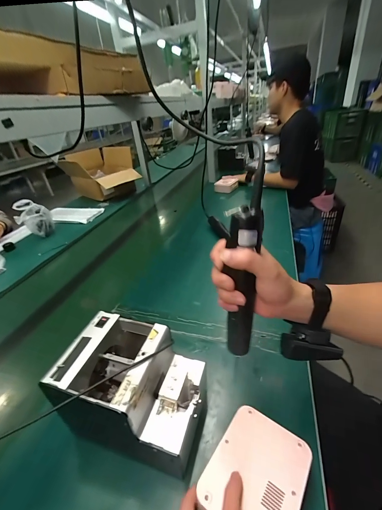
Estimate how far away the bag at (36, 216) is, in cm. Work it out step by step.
Edge pixels: (12, 206), (54, 228)
Physical size ≈ 20.7 cm
Size in the image = sqrt((54 - 12)^2 + (228 - 206)^2) = 47 px
Focal length ≈ 240 px
Depth = focal length * physical size / size in the image = 240 * 20.7 / 47 = 105.7 cm
